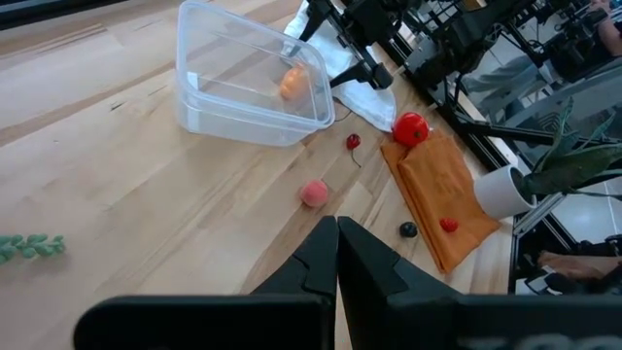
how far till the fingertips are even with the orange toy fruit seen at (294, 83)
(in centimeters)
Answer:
34 cm
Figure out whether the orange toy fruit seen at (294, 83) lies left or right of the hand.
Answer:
Left
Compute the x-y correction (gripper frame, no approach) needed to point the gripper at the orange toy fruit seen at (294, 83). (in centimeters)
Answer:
Left: 4 cm / up: 3 cm
